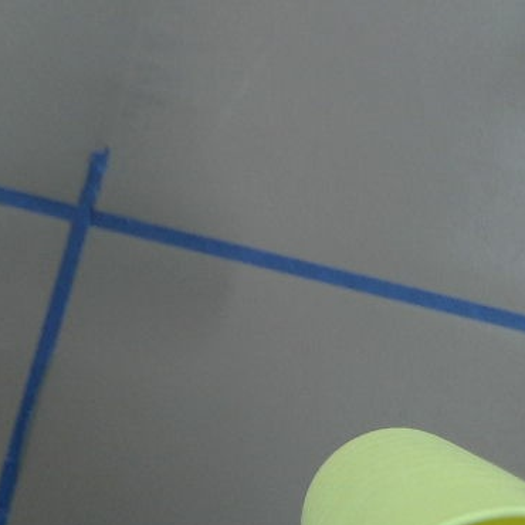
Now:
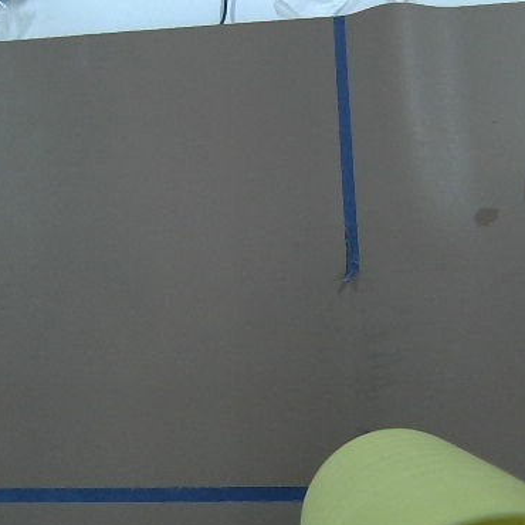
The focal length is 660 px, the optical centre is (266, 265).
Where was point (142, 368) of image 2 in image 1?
out of view
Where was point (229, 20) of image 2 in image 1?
out of view
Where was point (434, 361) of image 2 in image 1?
[216, 91]
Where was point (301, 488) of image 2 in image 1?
[9, 190]
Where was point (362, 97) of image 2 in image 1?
out of view
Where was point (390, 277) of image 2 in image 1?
out of view
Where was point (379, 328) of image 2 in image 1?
[164, 38]
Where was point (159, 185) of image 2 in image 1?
out of view
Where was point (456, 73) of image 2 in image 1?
out of view
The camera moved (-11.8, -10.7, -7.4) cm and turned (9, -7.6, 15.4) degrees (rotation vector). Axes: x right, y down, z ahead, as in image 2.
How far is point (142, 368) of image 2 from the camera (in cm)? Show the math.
Match in image 1: out of view, so can't triangulate
Estimated depth: about 50.4 cm
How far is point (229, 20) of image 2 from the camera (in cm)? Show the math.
Match in image 1: out of view, so can't triangulate
Estimated depth: about 72.2 cm
